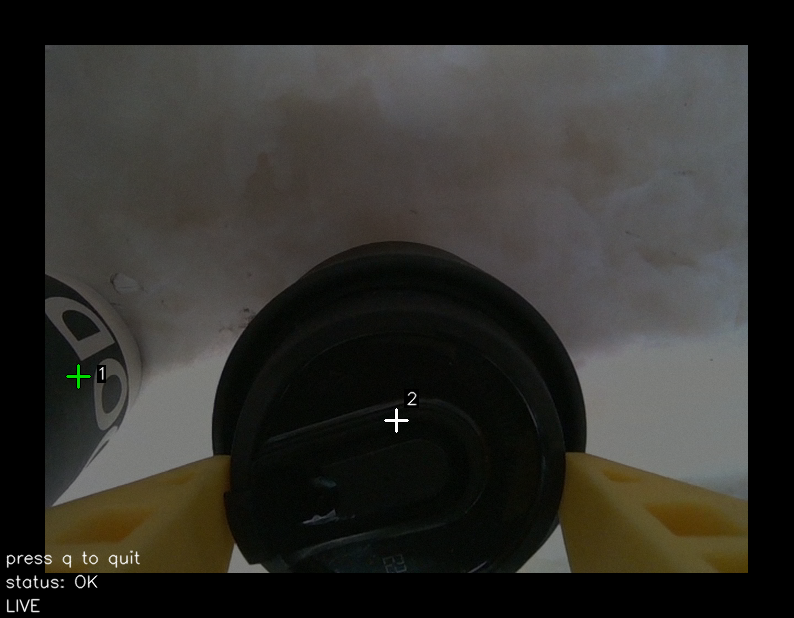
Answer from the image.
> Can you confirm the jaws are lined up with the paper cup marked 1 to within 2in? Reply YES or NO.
NO.
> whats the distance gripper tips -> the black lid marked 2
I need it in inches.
0.6in.
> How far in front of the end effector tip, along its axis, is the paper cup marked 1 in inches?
0.8in.
